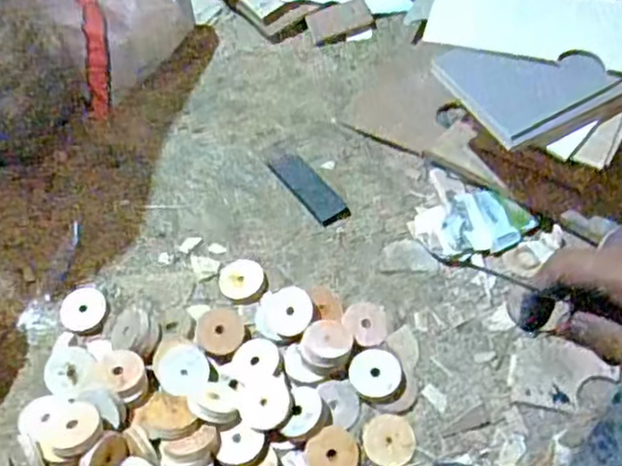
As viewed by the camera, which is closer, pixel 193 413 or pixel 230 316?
pixel 193 413

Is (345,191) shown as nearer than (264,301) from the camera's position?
No

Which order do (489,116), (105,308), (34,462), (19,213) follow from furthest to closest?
(19,213) → (105,308) → (489,116) → (34,462)

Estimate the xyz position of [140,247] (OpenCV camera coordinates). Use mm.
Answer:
(-204, 18, 830)

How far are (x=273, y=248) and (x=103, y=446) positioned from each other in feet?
0.923

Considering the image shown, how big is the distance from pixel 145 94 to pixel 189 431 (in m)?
0.491

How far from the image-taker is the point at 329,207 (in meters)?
0.824

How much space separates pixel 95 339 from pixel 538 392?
18.36 inches

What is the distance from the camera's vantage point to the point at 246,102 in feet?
3.055

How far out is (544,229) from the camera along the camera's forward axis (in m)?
0.777

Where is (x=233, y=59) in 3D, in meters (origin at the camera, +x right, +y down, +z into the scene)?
(-0.110, -0.247, 0.978)

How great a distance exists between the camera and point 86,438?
25.04 inches

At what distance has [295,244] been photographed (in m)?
0.801

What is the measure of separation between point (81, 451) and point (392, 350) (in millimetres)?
315

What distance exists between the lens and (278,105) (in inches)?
36.22

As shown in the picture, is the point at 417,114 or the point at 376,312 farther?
the point at 417,114

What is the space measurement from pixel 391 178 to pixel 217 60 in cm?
32.1

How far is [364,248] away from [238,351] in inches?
7.51

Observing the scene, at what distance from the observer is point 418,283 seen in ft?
2.534

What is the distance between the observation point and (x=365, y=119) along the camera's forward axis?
904mm

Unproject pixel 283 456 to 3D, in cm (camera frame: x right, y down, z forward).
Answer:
(-2.7, 21.7, 67.6)

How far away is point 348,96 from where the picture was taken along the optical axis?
3.047 feet

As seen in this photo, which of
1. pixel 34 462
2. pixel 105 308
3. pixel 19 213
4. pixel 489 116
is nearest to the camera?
pixel 34 462
